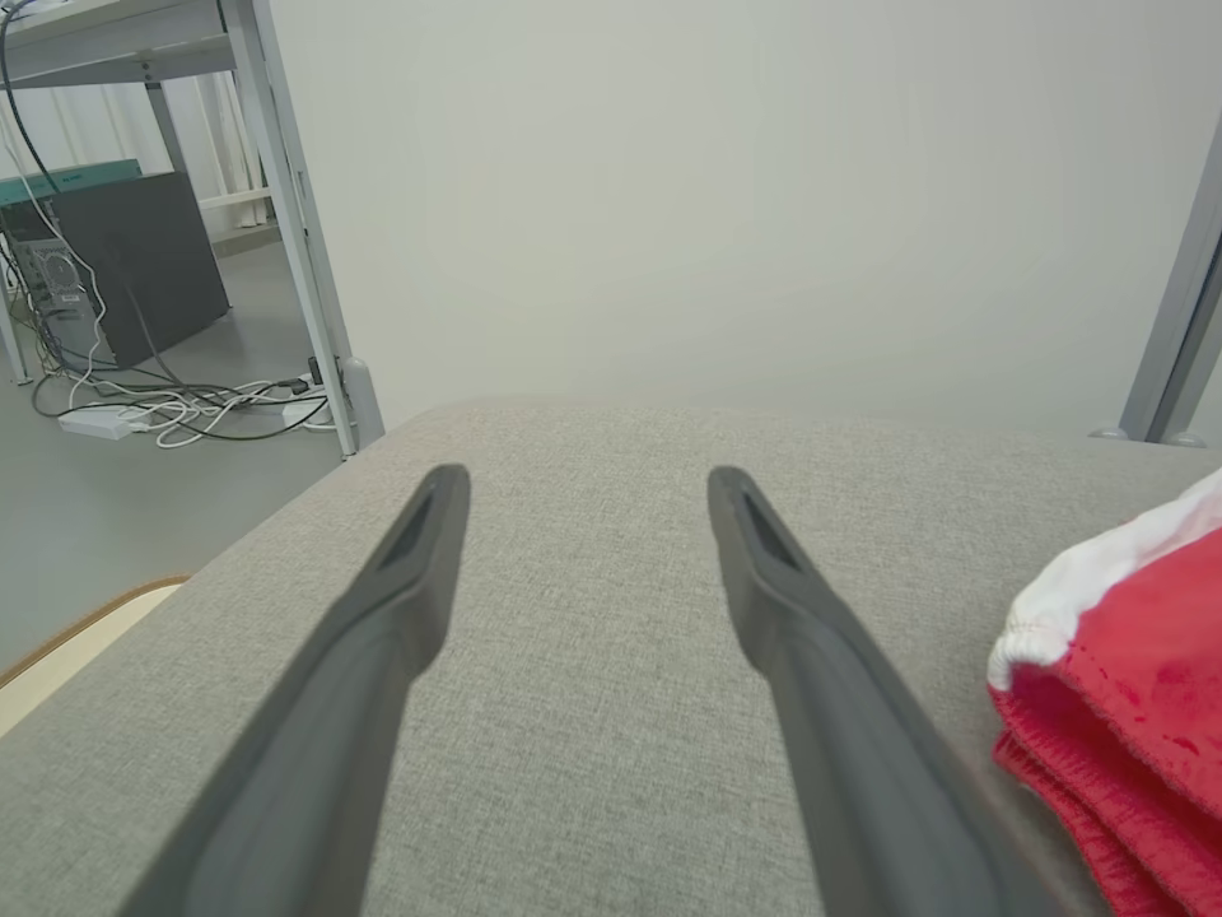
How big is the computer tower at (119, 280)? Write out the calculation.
Actual span ≈ 45.7 cm
Opposite edges: (90, 188), (144, 357)
Apparent span = sqrt((144 - 90)^2 + (357 - 188)^2) = 177 px
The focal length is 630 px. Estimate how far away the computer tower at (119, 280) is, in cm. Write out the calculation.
Depth = focal length * actual span / apparent span = 630 * 45.7 / 177 = 162.7 cm
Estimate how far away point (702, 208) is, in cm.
68.6
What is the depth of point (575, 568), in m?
0.299
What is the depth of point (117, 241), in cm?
164.7
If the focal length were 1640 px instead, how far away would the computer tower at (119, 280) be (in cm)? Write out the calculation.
Depth = focal length * actual span / apparent span = 1640 * 45.7 / 177 = 423.4 cm
